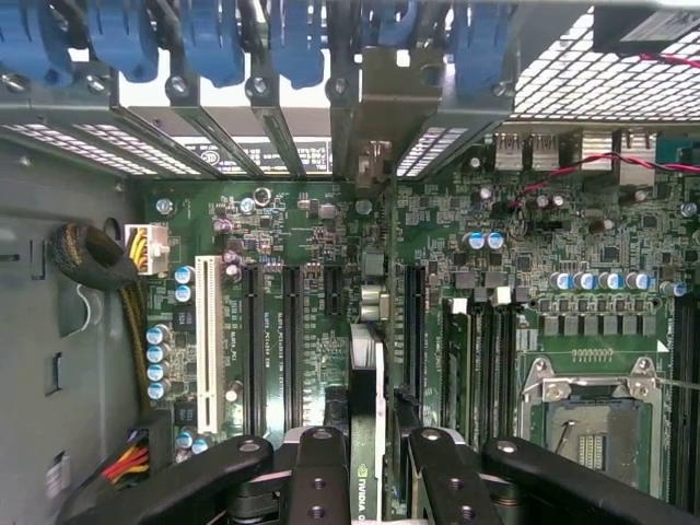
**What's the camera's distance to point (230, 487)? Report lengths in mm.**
89 mm.

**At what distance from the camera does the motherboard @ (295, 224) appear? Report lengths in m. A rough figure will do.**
0.22 m.

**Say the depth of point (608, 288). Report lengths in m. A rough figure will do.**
0.22 m.

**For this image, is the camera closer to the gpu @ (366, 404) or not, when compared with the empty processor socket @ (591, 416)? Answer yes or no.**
Yes.

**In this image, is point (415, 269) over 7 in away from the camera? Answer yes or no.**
Yes.

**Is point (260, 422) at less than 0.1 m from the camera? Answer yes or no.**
No.

